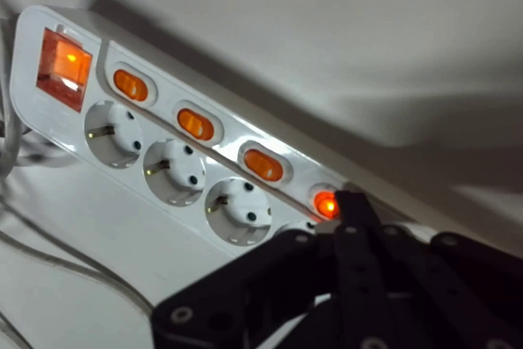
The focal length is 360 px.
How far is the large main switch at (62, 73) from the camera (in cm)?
19.7
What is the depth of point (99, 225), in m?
0.278
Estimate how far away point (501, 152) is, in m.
0.179
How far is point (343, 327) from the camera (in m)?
0.075
